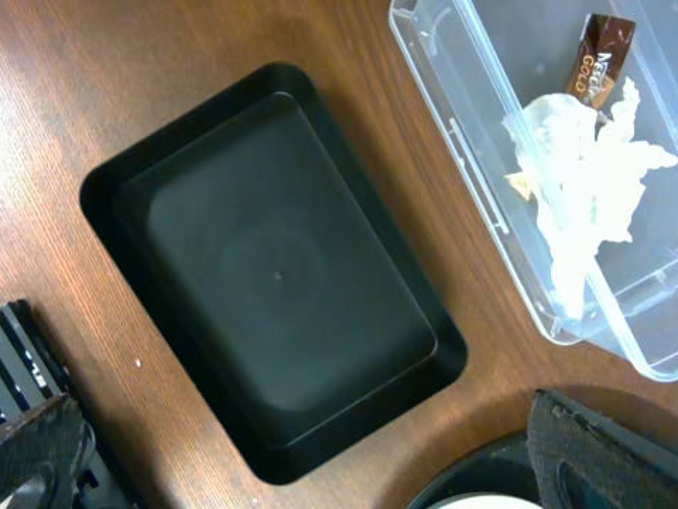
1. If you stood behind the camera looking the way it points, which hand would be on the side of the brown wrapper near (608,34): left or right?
right
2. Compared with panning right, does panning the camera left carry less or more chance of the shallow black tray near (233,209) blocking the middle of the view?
more
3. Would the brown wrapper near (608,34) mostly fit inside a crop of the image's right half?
yes
